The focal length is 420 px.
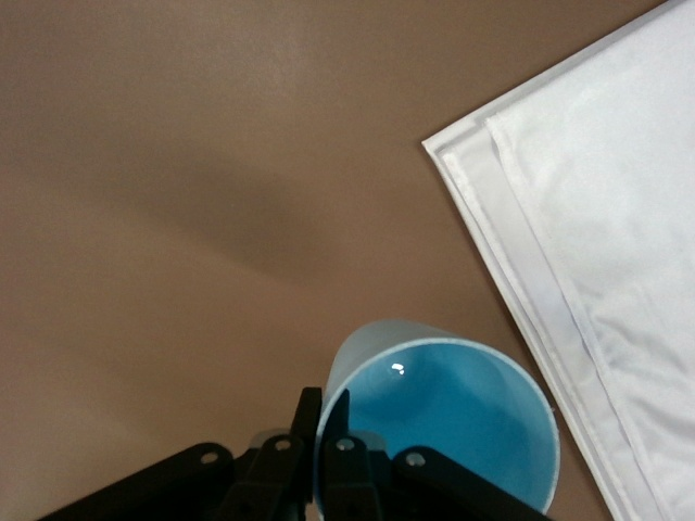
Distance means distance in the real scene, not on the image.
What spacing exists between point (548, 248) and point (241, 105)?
253 mm

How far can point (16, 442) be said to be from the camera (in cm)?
40.9

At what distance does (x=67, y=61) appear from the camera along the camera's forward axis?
0.980 feet

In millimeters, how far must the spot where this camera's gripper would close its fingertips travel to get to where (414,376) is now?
68

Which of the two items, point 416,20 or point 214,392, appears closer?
point 416,20

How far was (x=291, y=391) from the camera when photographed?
1.236ft

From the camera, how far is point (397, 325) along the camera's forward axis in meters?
0.172

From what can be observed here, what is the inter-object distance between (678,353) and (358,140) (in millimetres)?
304

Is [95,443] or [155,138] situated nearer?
[155,138]

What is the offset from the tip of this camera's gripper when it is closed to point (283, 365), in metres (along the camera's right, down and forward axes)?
(-0.048, 0.026, 0.205)

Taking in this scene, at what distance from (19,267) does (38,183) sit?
0.248 feet

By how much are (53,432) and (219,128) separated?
0.339m

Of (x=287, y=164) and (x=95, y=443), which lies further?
(x=95, y=443)

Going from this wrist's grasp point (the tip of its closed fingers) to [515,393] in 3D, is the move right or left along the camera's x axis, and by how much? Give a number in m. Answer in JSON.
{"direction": "right", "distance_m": 0.073}

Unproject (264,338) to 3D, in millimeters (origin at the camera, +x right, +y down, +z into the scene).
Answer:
(-75, 63, 364)

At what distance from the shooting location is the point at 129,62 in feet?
0.971

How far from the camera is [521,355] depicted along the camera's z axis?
1.169 feet

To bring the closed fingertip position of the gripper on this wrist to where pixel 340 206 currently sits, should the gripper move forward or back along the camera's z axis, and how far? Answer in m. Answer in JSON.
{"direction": "forward", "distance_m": 0.162}

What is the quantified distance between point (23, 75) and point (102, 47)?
0.063m

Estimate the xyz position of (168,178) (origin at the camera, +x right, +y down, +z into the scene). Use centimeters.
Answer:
(-14.0, -6.7, 32.2)

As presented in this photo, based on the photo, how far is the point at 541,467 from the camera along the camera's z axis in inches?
5.65

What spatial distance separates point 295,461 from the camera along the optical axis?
111 millimetres

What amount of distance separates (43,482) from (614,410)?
0.549m

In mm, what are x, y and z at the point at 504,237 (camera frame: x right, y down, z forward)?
(117, -21, 321)

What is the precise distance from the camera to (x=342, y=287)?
0.345m
